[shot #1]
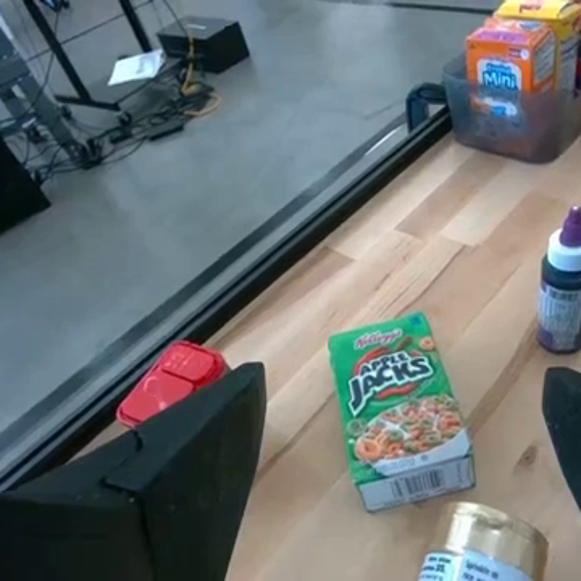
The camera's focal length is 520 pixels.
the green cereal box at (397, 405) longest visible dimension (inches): 4.9
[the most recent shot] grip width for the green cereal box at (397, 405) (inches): 2.9
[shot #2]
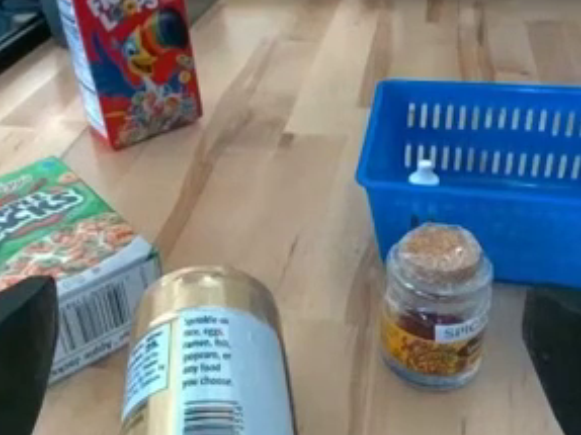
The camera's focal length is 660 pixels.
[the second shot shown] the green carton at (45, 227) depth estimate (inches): 13.9
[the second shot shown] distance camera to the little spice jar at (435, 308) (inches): 10.9
